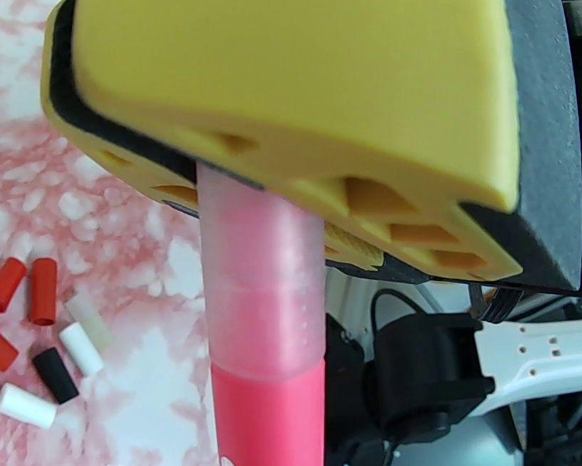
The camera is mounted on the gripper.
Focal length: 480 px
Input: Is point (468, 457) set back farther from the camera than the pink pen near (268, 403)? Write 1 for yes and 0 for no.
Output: 1
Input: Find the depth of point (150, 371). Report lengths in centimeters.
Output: 29.6 centimeters
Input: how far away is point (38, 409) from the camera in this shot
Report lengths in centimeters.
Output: 21.4 centimeters
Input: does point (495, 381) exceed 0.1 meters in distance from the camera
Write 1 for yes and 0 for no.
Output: 1
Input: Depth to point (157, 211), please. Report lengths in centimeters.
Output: 36.6 centimeters
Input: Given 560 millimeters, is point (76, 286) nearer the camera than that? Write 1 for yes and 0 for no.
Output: 1
